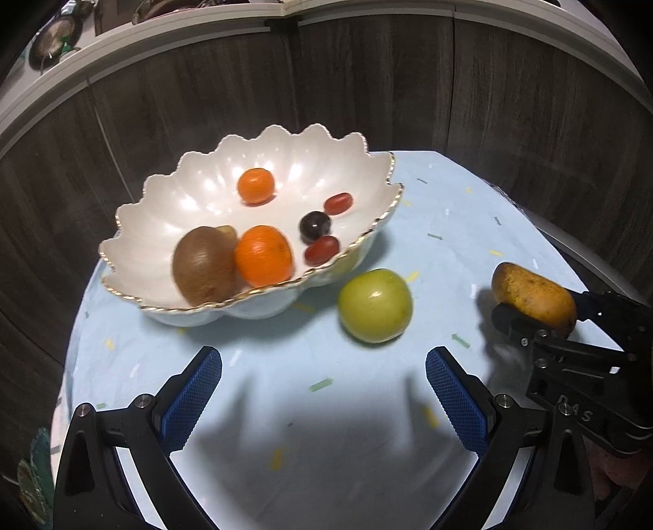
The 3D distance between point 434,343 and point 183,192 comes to 31.2 centimeters.
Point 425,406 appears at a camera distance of 13.0 centimeters.
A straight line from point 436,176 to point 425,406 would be 29.3 centimeters long.
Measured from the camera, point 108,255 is 15.7 centimeters away.
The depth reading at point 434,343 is 15.8 centimeters.
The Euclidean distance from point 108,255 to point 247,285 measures 13.4 centimeters.
